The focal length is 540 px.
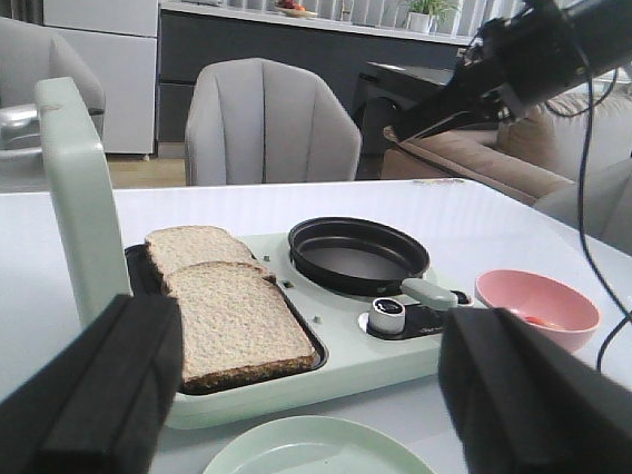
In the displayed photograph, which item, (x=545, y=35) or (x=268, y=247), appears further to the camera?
(x=268, y=247)

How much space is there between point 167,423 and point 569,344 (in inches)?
15.75

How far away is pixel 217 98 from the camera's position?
1396mm

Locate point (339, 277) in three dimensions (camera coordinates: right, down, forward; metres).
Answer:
(0.025, 0.042, 0.562)

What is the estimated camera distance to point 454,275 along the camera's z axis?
2.555ft

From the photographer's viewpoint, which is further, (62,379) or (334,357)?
(334,357)

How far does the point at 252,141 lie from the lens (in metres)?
1.481

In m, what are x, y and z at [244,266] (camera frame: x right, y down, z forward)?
(-0.069, 0.028, 0.527)

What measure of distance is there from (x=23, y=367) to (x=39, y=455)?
0.485 meters

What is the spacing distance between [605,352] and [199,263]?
0.481 m

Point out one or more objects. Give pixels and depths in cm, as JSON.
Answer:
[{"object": "pink bowl", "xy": [534, 307], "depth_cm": 67.4}, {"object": "bread", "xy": [226, 312], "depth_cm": 47.3}]

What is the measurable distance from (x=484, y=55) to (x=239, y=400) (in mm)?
314

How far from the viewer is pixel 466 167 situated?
70.05 inches

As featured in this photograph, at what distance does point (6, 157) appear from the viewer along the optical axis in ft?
1.061

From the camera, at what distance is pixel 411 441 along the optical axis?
0.477m

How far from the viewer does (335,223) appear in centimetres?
69.7

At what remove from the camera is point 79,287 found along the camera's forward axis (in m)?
0.327
